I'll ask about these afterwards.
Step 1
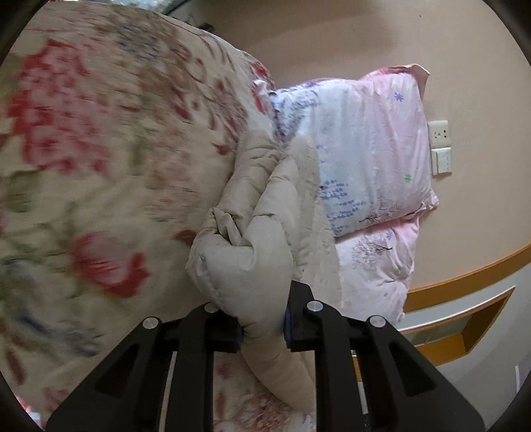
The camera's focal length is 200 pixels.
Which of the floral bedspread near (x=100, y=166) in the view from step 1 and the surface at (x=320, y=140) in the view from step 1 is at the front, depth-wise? floral bedspread near (x=100, y=166) in the view from step 1
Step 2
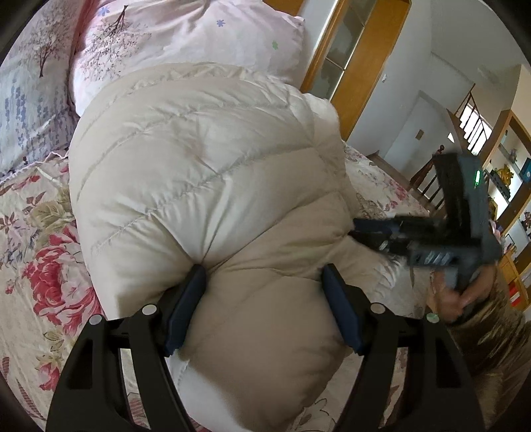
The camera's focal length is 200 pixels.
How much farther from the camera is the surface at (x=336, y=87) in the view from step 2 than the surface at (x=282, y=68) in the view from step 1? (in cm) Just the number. 101.2
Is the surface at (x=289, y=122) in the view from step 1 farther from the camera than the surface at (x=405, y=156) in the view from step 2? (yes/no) No
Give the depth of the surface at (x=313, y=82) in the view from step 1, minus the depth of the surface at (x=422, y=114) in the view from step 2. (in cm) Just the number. -228.9
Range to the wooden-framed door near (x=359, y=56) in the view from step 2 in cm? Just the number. 118.6
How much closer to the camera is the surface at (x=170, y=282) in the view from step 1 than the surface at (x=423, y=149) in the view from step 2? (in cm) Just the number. 286.5
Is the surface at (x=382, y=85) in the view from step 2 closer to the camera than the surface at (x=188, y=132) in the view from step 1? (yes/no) No
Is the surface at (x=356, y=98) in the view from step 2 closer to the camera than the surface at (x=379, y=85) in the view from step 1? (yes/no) No
